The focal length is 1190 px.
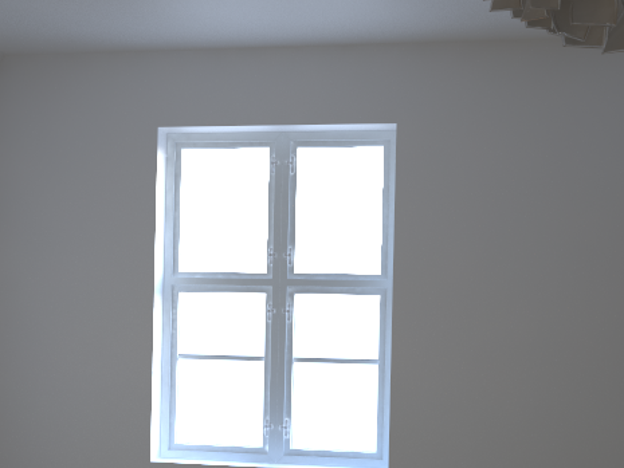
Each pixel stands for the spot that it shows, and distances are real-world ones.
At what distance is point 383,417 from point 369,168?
4.18 feet

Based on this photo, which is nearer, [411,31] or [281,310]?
[411,31]

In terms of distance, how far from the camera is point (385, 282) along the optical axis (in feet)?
20.0

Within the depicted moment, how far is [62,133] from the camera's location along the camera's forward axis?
6148mm

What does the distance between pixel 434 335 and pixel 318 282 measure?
0.68 m

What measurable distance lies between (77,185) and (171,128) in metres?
0.57

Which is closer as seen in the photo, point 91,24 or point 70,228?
point 91,24

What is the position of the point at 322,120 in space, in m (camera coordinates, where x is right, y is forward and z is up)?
(0.05, 5.99, 0.56)

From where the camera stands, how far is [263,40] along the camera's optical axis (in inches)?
232

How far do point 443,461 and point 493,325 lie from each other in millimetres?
701

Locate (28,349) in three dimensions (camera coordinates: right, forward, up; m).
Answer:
(-1.47, 6.08, -0.60)

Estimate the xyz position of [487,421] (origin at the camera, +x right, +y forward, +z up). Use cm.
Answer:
(84, 577, -90)

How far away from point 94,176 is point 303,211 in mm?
1097

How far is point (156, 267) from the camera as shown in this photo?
606 centimetres

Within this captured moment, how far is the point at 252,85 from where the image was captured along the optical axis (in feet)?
19.8

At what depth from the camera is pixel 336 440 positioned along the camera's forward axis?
20.0ft

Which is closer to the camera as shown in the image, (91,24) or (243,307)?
(91,24)

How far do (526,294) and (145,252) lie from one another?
1.89m

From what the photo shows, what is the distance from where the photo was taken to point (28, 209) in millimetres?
6136

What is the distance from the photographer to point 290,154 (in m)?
6.22

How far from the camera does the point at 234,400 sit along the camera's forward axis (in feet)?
20.3
